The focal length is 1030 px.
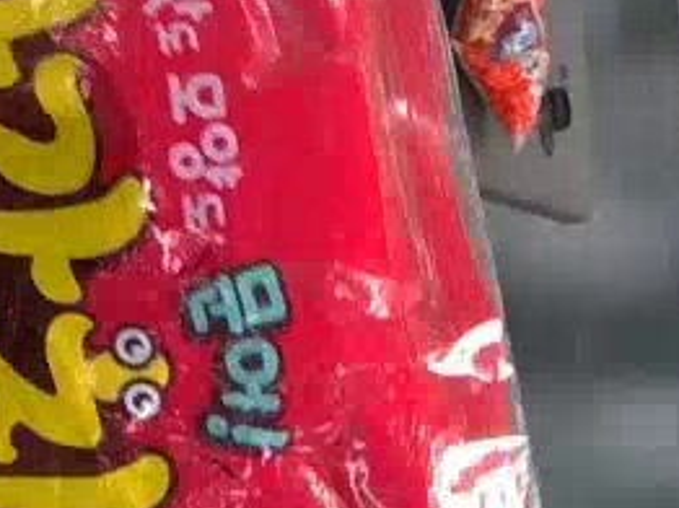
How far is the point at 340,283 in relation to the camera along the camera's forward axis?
0.500 feet

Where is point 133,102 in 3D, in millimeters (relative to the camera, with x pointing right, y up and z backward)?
(-31, 23, -149)

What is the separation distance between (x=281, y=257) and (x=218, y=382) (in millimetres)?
22

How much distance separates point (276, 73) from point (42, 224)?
0.04 metres

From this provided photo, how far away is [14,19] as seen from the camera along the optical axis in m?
0.15

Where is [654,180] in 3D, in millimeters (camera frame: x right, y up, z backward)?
(1394, 339, -4728)

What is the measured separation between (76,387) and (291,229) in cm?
4.2

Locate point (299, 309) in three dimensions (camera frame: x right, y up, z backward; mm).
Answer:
(-6, -8, -153)

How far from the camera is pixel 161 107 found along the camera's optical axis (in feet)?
0.49

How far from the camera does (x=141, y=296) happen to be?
0.15 meters

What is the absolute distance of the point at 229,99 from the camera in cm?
14.9

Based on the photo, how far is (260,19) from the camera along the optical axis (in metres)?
0.15

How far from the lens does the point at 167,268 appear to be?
0.15 m

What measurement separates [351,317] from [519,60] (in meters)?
0.98

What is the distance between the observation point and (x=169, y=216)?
151 mm

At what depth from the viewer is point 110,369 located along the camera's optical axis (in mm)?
156
